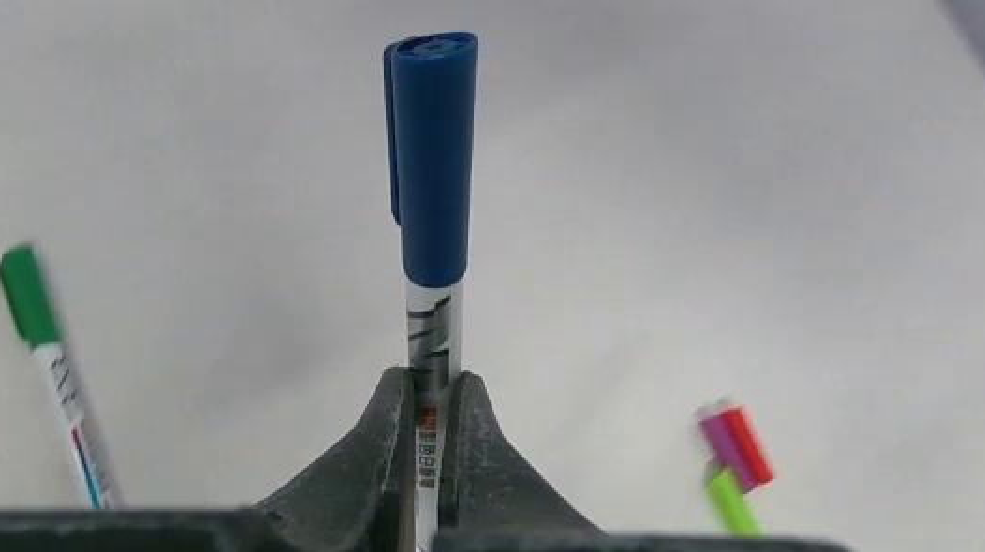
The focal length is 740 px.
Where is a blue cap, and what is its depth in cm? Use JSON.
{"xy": [429, 70], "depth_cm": 9.7}
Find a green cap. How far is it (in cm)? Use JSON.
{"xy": [17, 270], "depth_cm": 28.6}
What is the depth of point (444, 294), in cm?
12.6
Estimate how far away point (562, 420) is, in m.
0.354
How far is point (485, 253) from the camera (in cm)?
36.6
